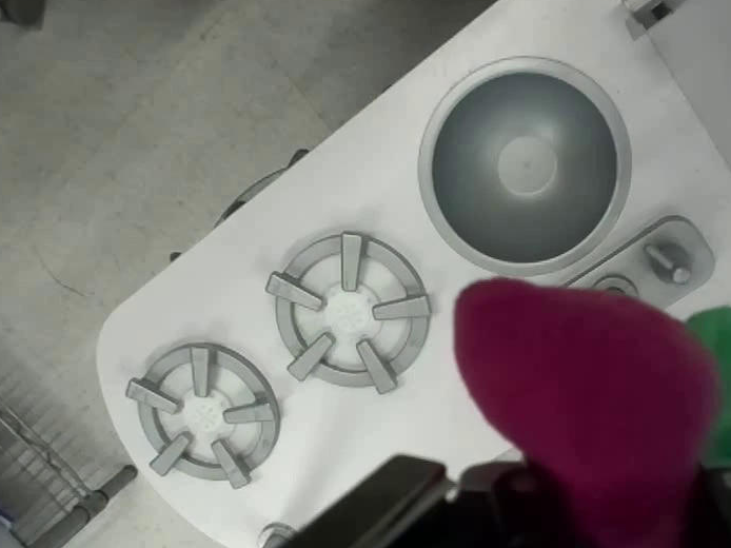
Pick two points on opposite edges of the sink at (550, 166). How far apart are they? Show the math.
Physical size ≈ 16.1 cm
Opposite edges: (420, 166), (630, 166)
Size in pixels = 630 − 420 = 210 px
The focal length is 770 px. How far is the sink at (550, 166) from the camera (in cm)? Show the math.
Distance = focal length × physical size / size in pixels = 770 × 16.1 / 210 = 59.0 cm
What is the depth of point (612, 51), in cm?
56.0
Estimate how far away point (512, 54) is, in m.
0.569
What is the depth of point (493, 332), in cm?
15.6
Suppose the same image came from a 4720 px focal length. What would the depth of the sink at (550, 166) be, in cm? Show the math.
Distance = focal length × physical size / size in pixels = 4720 × 16.1 / 210 = 361.9 cm
